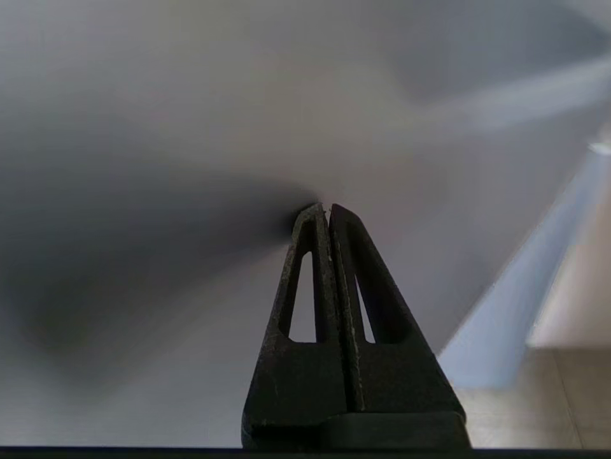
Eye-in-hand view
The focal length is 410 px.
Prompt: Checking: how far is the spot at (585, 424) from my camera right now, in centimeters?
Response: In this image, the depth of the spot at (585, 424) is roughly 96.1 centimeters.

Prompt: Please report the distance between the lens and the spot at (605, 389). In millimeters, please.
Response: From where the picture was taken, the spot at (605, 389) is about 996 millimeters away.

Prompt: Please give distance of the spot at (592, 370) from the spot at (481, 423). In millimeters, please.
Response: The actual distance between the spot at (592, 370) and the spot at (481, 423) is close to 305 millimeters.

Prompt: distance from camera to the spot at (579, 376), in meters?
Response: The depth of the spot at (579, 376) is 1.023 meters.

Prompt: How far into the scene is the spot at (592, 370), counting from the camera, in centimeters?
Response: The spot at (592, 370) sits 102.6 centimeters from the camera.

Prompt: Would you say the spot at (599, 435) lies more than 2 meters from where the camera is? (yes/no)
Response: no

